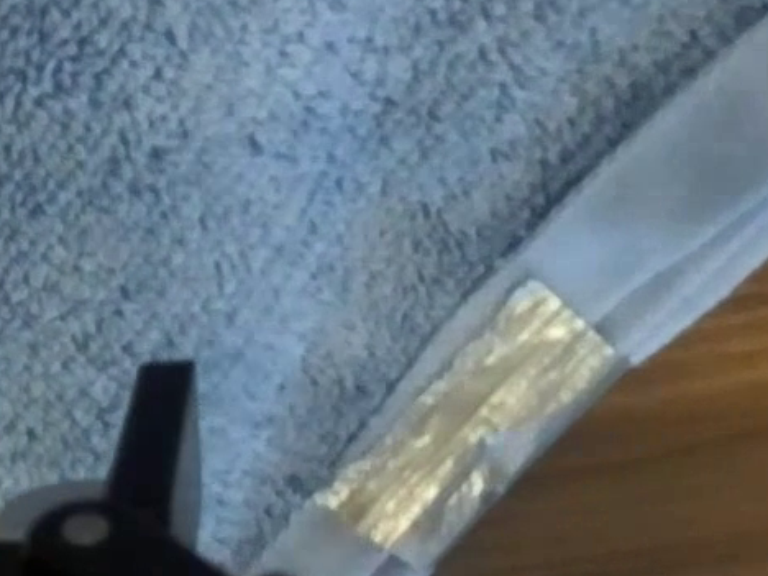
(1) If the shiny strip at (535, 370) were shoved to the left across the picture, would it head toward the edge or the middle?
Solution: the middle
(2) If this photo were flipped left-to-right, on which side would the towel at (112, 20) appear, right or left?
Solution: right
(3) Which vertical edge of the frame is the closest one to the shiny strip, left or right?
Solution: right
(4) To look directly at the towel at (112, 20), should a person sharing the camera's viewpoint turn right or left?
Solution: left
